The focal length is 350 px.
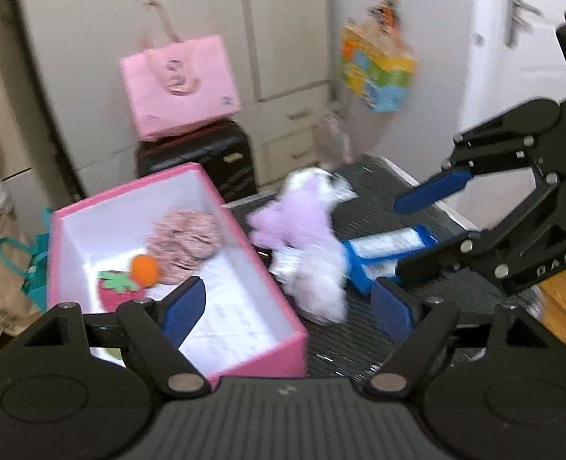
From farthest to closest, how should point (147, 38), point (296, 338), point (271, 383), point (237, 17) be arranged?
1. point (237, 17)
2. point (147, 38)
3. point (296, 338)
4. point (271, 383)

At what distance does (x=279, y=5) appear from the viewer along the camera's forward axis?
102.4 cm

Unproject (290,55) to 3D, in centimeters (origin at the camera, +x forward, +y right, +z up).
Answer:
(117.2, 2.7, 64.6)

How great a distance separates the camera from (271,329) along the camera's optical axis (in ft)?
1.131

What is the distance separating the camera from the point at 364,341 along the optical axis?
0.353m

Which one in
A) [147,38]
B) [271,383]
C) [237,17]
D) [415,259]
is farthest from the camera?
[237,17]

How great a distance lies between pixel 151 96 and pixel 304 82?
2.099 feet

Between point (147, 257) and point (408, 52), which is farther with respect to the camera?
point (408, 52)

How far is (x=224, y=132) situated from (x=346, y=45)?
50.4cm

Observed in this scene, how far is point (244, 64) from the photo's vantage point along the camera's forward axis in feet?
3.583

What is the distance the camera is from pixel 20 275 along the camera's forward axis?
0.830 metres

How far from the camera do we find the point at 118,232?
43.6 cm

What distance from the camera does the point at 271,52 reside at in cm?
112.4

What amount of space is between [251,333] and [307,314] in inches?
2.58

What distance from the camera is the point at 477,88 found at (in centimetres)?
79.7

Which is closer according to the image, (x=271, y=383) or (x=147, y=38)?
(x=271, y=383)

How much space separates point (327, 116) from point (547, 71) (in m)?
0.929

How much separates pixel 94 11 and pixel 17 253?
0.786 meters

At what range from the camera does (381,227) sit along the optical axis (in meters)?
0.477

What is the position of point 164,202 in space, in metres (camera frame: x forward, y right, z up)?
(0.444, -0.159, 0.035)

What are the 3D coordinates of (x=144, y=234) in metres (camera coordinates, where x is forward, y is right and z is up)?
(0.455, -0.193, -0.009)

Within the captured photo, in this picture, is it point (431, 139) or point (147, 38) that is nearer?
point (147, 38)

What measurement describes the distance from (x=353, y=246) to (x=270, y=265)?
0.107 meters
